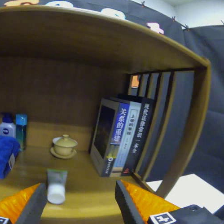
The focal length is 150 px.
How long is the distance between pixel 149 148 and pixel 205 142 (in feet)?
3.313

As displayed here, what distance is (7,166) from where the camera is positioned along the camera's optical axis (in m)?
0.284

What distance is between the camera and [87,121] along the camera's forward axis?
564 mm

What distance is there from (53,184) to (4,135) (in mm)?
291

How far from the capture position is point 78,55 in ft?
1.301

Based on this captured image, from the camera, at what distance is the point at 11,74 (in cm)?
41.6

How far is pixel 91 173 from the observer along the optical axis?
1.358 feet

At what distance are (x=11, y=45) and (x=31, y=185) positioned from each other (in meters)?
0.422

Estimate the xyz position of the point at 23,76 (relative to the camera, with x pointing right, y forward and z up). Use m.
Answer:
(-0.298, 0.436, 0.152)

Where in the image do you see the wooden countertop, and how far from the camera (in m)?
(86, 203), 0.275 m

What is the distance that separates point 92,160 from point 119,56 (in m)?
0.403

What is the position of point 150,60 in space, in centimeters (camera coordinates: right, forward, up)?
(10.2, 34.6, 15.0)

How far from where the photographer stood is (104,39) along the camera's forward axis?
0.259m

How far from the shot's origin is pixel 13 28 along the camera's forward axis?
18.8 cm

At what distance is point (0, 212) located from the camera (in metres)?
0.055

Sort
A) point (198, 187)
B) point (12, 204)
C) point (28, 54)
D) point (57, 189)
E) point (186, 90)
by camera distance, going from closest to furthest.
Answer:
point (12, 204), point (57, 189), point (28, 54), point (198, 187), point (186, 90)

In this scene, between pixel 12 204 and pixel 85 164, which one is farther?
pixel 85 164

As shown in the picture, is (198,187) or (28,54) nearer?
(28,54)

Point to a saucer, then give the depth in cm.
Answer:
(64, 155), 46.1 cm
